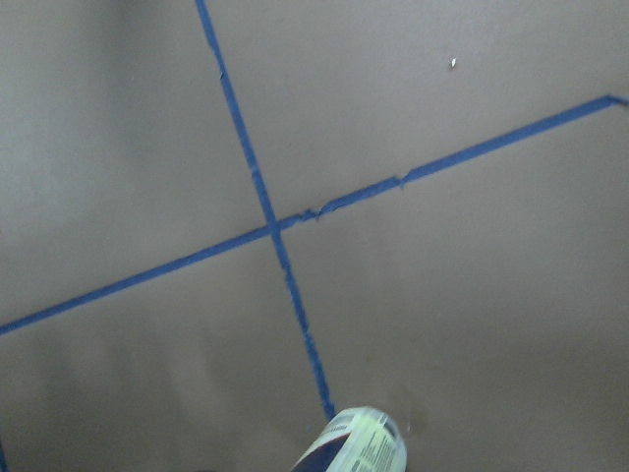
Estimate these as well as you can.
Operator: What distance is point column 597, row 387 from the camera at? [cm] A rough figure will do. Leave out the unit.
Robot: 36
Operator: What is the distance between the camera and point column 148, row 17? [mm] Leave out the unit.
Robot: 480
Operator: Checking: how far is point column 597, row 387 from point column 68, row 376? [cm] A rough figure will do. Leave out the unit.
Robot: 52
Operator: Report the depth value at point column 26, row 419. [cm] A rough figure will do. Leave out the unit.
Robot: 51
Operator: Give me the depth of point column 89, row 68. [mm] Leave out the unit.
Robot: 499
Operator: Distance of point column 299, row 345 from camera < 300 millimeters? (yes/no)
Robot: no
